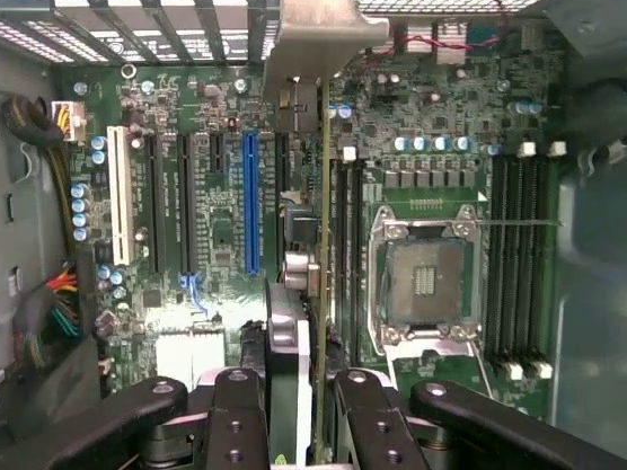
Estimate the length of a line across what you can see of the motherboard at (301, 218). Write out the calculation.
Real size ~ 31.6 cm
Endpoints: (74, 213), (554, 225)
Apparent size = sqrt((554 - 74)**2 + (225 - 213)**2) = 480 px
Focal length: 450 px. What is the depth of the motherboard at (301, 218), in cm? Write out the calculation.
Depth = focal length * real size / apparent size = 450 * 31.6 / 480 = 29.6 cm
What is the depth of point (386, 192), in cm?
29.1
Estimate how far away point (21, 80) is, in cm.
23.9
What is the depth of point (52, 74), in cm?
27.2
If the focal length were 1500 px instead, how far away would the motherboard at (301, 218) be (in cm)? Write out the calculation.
Depth = focal length * real size / apparent size = 1500 * 31.6 / 480 = 98.8 cm
